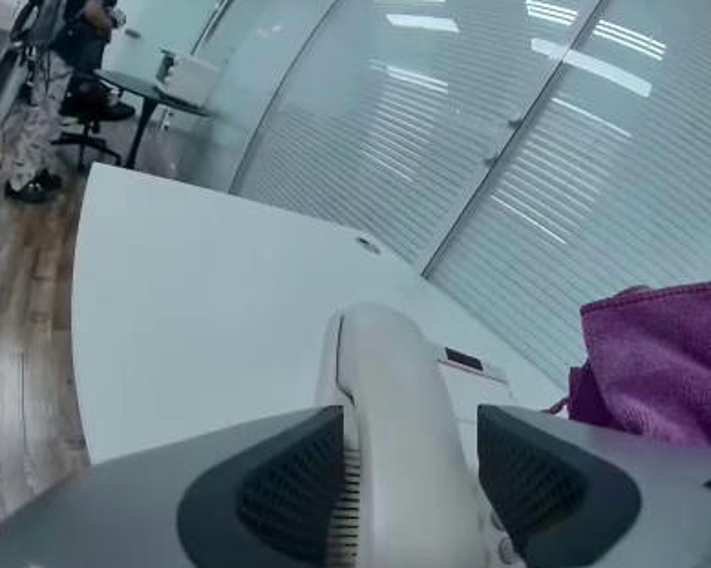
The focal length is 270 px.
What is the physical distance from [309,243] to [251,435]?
41.3 cm

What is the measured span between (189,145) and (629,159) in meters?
2.675

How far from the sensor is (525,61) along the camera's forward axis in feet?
1.568

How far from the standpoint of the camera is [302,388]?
0.669ft

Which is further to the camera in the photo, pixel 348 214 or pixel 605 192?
pixel 348 214

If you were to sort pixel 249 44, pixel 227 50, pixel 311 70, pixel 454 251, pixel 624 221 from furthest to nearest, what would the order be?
pixel 227 50
pixel 249 44
pixel 311 70
pixel 454 251
pixel 624 221

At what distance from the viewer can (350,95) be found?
33.68 inches

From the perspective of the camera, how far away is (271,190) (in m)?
1.126

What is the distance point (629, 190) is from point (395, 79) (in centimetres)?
72.6

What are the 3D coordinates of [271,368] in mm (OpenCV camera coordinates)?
(-64, 63, 208)

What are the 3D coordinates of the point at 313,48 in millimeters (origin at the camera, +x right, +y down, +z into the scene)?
(-238, -1043, 1026)

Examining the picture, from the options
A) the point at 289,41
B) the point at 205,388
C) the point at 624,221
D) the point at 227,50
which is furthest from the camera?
the point at 227,50

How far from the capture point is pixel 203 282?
24.9 cm

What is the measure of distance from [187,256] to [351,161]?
686mm

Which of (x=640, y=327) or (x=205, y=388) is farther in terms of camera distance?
(x=205, y=388)

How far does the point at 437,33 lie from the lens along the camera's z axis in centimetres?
63.7

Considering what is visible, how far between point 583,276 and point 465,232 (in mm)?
283

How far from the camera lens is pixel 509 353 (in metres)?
0.493

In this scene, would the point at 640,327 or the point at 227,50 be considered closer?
the point at 640,327

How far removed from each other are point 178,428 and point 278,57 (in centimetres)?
167.8

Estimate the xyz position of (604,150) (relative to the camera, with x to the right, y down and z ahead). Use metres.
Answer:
(0.505, -0.283, 0.392)

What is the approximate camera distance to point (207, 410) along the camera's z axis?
15.3 centimetres

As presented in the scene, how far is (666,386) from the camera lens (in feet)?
0.201
